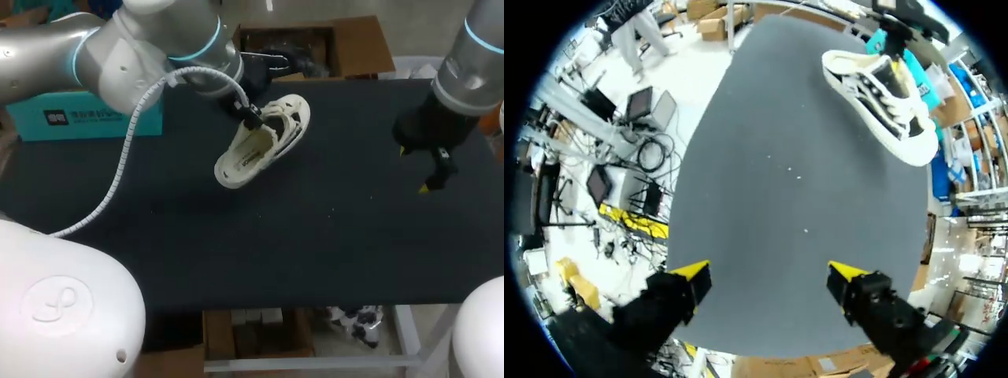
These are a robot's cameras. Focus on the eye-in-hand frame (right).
**Question:** Point (673, 245) or the shoe at (881, 87), which one's closer?
(1) the shoe at (881, 87)
(2) point (673, 245)
**Answer:** (1)

**Question:** Give me the range from the camera to point (650, 200).
(1) 86.1 centimeters
(2) 159.6 centimeters
**Answer:** (1)

**Question:** Need the farther of point (758, 129) and point (853, 320) from the camera.
(1) point (853, 320)
(2) point (758, 129)
**Answer:** (2)

**Question:** Camera distance of point (809, 90)?
(1) 22.1 centimeters
(2) 31.7 centimeters
**Answer:** (2)

